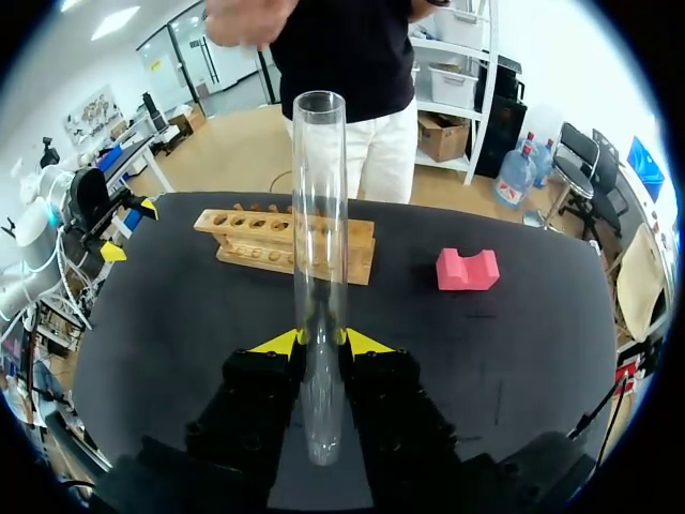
The spot at pixel column 500, row 363 to the spot at pixel column 336, row 273, how far in cm? Return JSON.
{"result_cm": 27}

The spot at pixel column 476, row 88 to the spot at pixel column 362, row 321, how far in cm? Return JSON.
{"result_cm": 169}

The spot at pixel column 398, row 239 to the spot at pixel column 212, row 95, how far in cm? Return JSON.
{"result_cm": 500}

Say the depth of the spot at pixel column 500, row 363. (in cm) Return JSON.
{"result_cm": 20}

the depth at the spot at pixel column 476, row 88 in cm? Return JSON.
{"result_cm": 99}

What's farther from the viewpoint: the spot at pixel column 212, row 95 or the spot at pixel column 398, row 239? Return JSON.
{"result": "spot at pixel column 212, row 95"}

depth from camera for the spot at pixel column 336, row 273
(in cm) Return JSON.
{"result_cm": 9}

